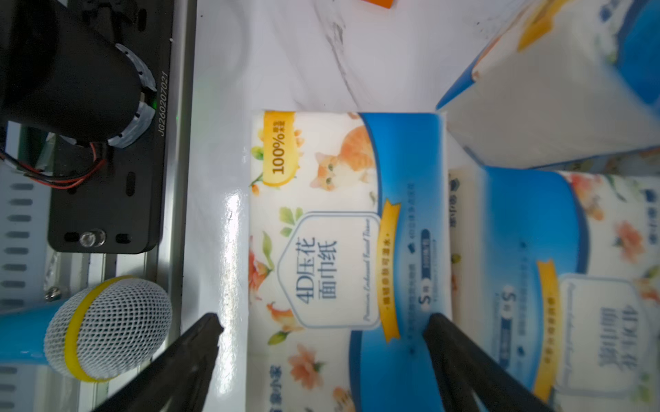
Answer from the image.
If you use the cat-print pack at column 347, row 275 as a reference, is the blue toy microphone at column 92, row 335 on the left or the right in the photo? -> left
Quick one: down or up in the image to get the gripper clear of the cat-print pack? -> down
